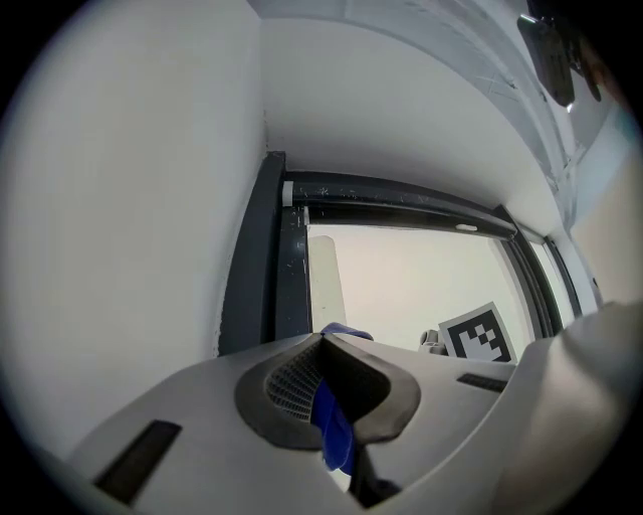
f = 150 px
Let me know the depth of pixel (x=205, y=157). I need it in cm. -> 8
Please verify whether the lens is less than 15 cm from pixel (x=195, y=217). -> yes
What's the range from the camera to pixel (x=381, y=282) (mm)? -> 280
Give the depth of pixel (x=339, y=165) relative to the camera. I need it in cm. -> 31
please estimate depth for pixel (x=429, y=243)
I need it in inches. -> 14
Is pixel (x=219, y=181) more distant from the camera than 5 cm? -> yes
